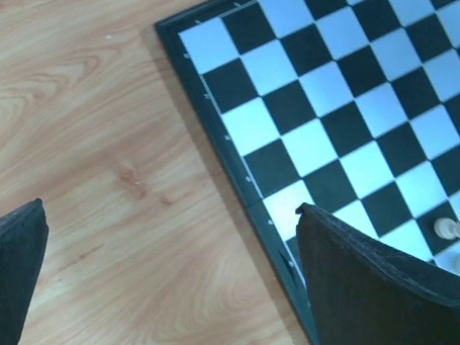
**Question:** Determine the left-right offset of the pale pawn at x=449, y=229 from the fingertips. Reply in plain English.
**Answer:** That's 218 millimeters right.

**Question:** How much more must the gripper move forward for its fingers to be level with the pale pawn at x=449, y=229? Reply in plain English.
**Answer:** Roughly 94 millimeters.

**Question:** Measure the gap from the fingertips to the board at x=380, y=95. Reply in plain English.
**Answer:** Around 278 millimeters to the board at x=380, y=95.

